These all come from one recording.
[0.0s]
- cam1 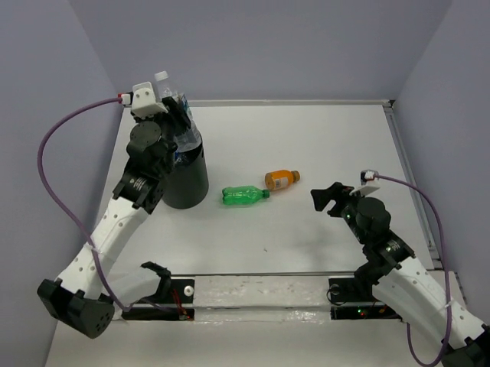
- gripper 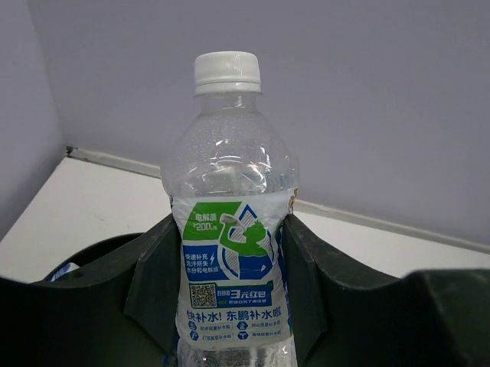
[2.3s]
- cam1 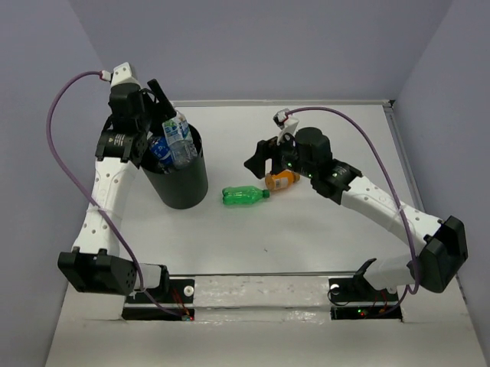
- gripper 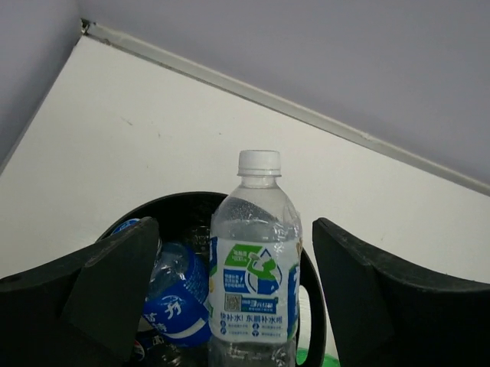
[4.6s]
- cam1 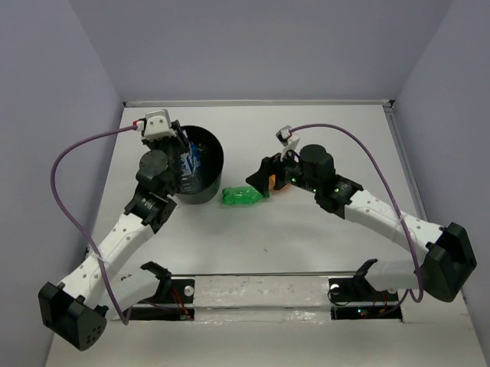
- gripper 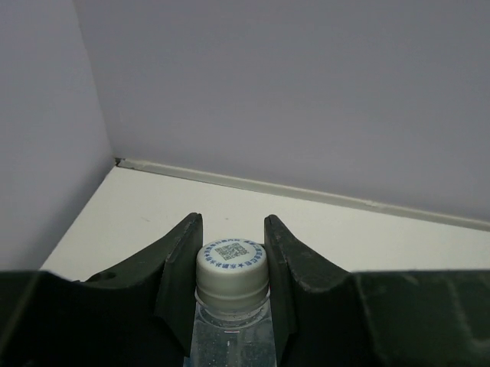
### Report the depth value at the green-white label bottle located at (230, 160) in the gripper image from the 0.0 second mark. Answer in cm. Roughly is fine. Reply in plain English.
It's 12 centimetres away.

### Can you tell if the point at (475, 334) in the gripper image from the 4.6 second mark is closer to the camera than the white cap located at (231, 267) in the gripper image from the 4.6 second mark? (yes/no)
Yes

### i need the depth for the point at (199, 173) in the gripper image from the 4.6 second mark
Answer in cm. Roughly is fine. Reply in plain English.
71 centimetres from the camera.

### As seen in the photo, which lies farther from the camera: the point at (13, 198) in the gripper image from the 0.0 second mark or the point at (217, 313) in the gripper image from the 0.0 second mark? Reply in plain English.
The more distant is the point at (13, 198) in the gripper image from the 0.0 second mark.

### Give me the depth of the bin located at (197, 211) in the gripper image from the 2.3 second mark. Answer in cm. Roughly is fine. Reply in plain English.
Close to 27 centimetres.

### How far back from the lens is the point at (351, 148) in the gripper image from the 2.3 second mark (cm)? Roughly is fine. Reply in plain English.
It's about 65 centimetres away.

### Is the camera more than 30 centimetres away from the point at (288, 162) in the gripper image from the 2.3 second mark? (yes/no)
Yes

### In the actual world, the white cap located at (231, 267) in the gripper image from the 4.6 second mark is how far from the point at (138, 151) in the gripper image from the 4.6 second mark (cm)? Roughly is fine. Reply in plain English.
I get 66 centimetres.

